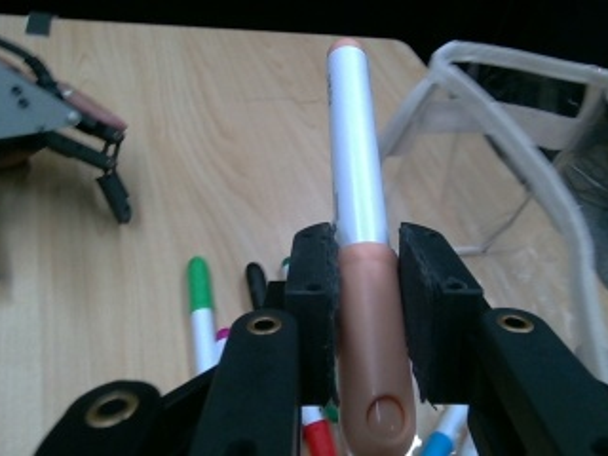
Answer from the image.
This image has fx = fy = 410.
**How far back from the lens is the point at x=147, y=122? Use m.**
0.424 m

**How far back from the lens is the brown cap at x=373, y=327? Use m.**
0.085 m

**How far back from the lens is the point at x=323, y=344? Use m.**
0.074 m

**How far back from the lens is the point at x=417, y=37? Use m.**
1.532 m

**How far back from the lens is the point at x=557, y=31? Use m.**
1.281 m

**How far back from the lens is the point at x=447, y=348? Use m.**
0.073 m

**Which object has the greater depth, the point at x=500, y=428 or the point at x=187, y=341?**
The point at x=187, y=341

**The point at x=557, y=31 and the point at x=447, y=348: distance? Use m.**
1.592 m

